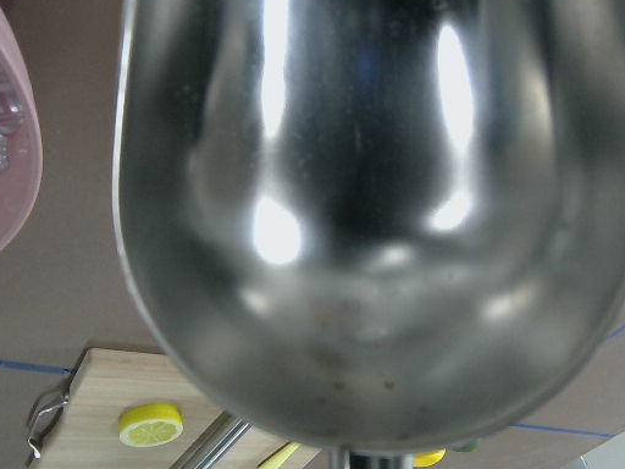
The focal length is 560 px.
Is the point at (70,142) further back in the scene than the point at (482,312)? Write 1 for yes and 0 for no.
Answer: 1
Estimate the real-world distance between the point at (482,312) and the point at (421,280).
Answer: 19 millimetres
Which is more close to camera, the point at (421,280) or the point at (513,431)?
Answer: the point at (421,280)
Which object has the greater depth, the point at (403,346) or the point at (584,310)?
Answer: the point at (584,310)
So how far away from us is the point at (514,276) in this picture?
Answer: 171 millimetres
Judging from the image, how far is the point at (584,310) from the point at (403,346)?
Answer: 67 millimetres
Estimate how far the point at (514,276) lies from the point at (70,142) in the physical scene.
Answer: 272 millimetres
